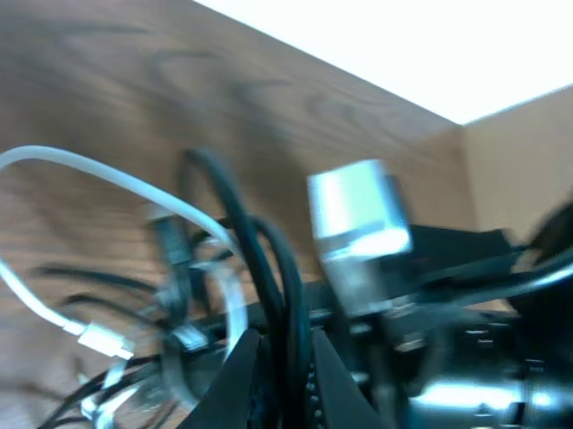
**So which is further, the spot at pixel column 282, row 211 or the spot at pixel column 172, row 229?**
spot at pixel column 282, row 211

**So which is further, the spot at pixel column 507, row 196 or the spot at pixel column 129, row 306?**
spot at pixel column 507, row 196

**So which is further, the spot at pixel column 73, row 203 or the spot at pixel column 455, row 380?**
spot at pixel column 73, row 203

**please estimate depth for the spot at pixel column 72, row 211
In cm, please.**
32.1

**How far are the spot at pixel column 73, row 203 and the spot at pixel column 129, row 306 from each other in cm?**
10.1

